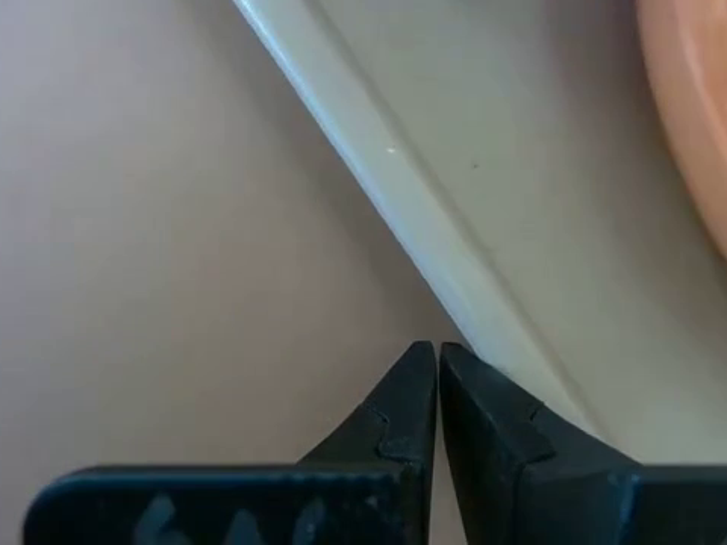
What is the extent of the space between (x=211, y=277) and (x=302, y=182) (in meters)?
0.03

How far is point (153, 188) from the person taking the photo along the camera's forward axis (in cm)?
11.8

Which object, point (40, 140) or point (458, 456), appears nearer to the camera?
point (458, 456)

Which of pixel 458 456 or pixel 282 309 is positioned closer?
pixel 458 456

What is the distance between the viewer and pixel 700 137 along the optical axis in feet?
0.38

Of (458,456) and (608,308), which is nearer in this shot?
(458,456)

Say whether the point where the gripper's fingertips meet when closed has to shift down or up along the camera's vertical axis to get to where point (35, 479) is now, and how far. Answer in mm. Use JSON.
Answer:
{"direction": "down", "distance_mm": 25}

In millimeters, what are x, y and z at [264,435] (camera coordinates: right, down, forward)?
(-23, 39, 118)

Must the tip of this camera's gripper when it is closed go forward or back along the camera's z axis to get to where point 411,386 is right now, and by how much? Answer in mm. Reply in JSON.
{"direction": "back", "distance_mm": 29}

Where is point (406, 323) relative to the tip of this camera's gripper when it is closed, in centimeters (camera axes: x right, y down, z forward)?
(-0.6, -0.7, 1.7)

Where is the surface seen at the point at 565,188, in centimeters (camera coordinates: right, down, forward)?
(5.6, -2.3, 13.2)

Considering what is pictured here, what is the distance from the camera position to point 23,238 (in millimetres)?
112

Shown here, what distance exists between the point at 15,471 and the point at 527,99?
151 millimetres

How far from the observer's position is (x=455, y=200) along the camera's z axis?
0.414ft

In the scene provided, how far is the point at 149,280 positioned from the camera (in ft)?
0.38

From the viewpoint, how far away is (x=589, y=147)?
5.26 inches

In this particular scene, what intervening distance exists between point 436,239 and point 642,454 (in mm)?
84

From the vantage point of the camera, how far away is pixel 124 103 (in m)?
0.12

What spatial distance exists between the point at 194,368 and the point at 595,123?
12.5 centimetres

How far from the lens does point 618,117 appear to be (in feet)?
0.45

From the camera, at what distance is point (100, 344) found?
11.4cm

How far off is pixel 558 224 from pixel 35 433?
13.5 cm

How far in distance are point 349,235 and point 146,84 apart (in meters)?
0.06

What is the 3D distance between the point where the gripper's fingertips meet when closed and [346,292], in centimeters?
3.0

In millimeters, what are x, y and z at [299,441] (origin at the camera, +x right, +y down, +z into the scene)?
(-15, 41, 118)
